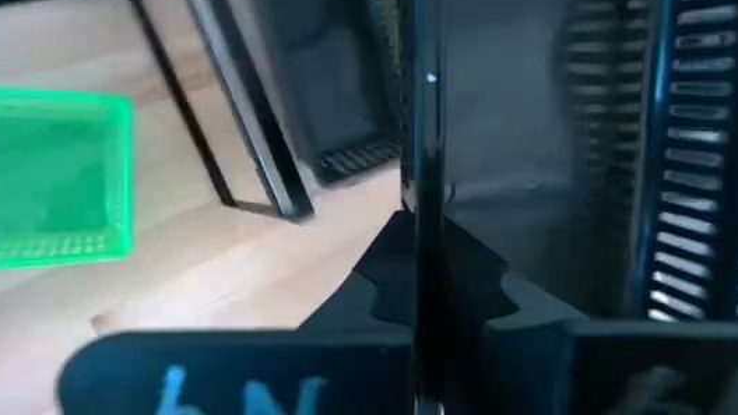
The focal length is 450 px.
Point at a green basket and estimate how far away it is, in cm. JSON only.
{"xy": [25, 161], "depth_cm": 32.0}
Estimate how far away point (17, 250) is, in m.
0.293
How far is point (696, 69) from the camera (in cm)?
19.1
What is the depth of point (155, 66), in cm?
37.4
